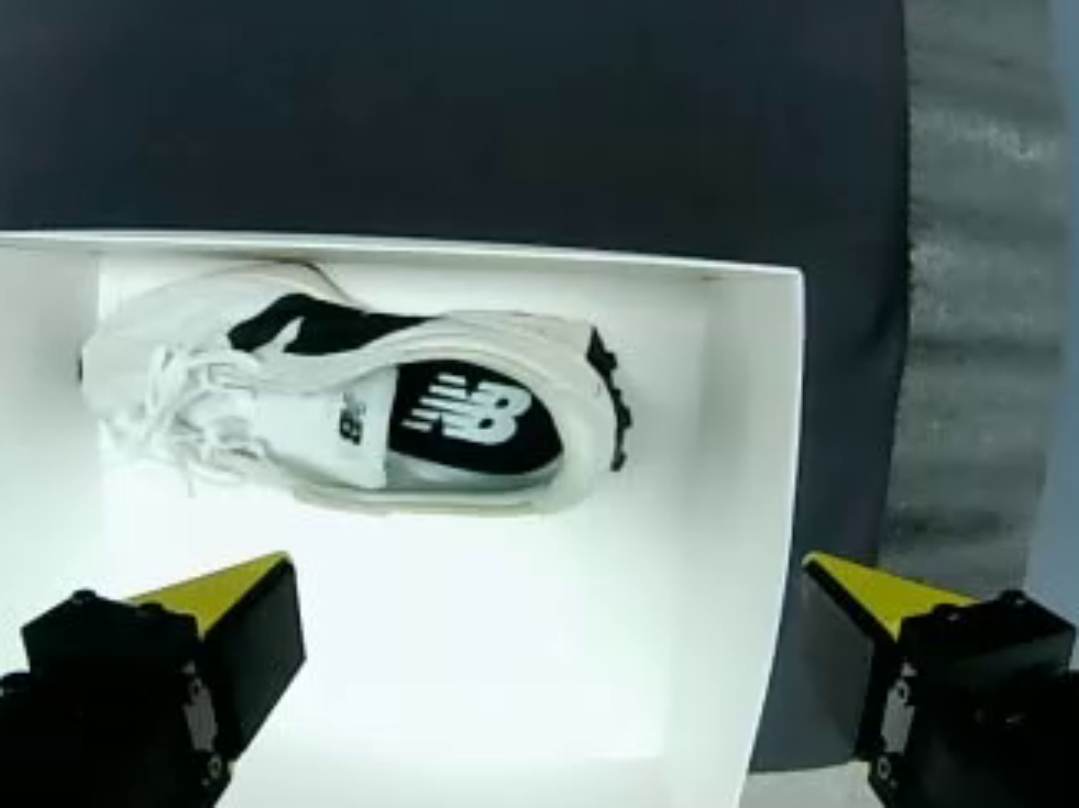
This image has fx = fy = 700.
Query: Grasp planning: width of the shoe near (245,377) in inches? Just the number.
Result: 3.5
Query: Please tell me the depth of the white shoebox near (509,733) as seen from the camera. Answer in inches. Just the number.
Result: 14.4
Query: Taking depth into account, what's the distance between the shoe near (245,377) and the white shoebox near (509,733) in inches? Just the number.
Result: 10.4
